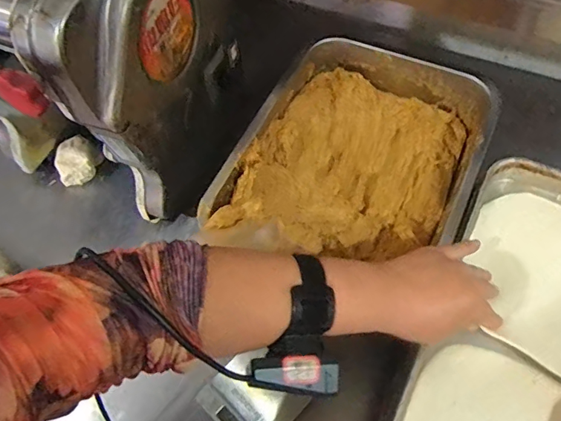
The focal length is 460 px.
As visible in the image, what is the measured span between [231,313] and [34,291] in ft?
0.42

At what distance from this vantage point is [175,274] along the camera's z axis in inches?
12.58

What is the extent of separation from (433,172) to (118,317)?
416 mm

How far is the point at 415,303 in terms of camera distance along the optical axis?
14.95 inches

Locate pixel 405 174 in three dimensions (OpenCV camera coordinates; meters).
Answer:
(0.159, -0.046, 0.593)

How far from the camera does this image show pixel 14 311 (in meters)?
0.27

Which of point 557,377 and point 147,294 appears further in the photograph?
point 557,377

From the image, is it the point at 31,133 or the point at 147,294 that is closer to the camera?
the point at 147,294

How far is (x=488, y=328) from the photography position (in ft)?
1.40

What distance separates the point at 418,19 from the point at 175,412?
78.5 centimetres

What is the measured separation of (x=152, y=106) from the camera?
1.555 ft

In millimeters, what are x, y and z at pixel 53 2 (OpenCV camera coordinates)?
(-178, -164, 365)

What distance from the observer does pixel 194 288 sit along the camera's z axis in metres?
0.32

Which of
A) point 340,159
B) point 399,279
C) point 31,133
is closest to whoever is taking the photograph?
point 399,279

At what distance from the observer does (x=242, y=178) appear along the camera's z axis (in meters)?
0.53

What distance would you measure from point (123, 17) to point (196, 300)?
0.26 metres

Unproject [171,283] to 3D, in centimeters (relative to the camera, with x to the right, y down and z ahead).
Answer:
(-7.4, 5.0, 31.6)

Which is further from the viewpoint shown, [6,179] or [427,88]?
[6,179]

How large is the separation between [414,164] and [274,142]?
181 mm

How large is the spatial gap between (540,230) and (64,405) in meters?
0.47

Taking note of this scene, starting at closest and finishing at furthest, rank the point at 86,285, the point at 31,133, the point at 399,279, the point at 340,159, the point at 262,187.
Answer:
the point at 86,285 < the point at 399,279 < the point at 262,187 < the point at 340,159 < the point at 31,133

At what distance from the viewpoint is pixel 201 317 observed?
322 millimetres

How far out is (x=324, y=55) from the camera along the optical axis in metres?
0.64
